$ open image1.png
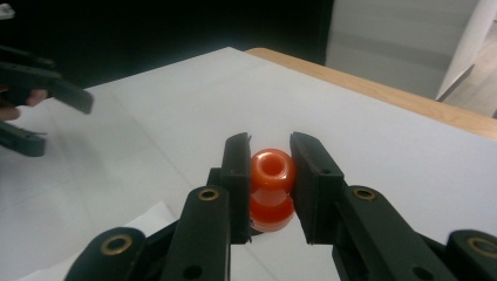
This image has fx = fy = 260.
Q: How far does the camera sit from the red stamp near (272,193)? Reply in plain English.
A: 9.1 centimeters, roughly.
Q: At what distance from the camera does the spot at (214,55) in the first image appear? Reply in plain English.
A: Somewhere near 56.4 centimeters.
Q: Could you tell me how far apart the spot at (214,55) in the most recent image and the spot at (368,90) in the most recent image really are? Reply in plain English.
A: It's about 32.7 centimeters.
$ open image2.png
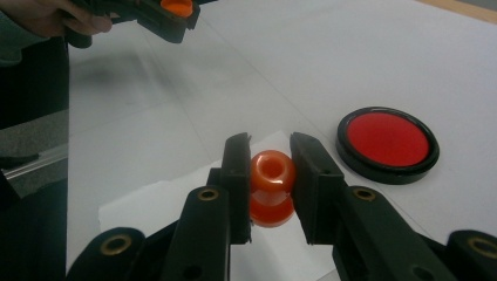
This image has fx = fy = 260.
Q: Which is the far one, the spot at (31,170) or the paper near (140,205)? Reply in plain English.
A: The more distant is the spot at (31,170).
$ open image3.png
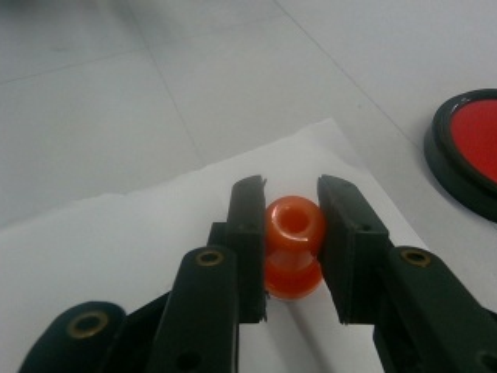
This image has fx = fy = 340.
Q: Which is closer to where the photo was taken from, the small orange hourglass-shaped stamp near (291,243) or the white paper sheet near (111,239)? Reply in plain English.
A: The small orange hourglass-shaped stamp is in front.
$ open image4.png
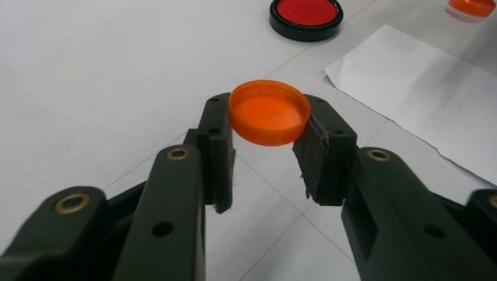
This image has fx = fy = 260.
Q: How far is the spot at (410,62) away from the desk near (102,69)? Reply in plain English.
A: Around 26.3 centimeters, point to point.
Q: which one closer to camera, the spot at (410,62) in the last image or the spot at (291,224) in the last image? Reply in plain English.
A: Going with the spot at (291,224) in the last image.
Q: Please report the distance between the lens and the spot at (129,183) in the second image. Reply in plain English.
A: Estimated at 19.3 centimeters.
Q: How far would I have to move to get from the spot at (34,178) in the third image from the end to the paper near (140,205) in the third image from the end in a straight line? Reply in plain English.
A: My estimate is 123.2 centimeters.
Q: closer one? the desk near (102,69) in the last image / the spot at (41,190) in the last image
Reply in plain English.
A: The spot at (41,190) in the last image, I think.
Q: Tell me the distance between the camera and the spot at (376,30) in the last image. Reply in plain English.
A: The spot at (376,30) in the last image sits about 24.8 centimeters away.
